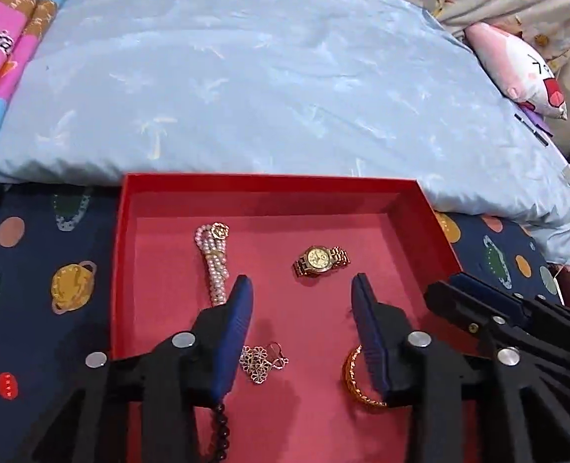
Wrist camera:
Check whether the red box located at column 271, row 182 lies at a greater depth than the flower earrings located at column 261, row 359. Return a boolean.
True
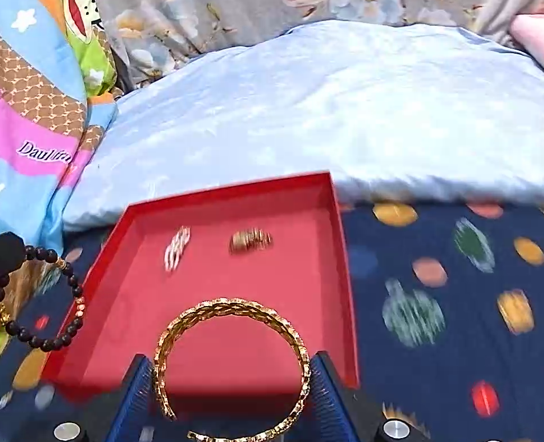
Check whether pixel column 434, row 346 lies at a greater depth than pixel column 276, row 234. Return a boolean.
False
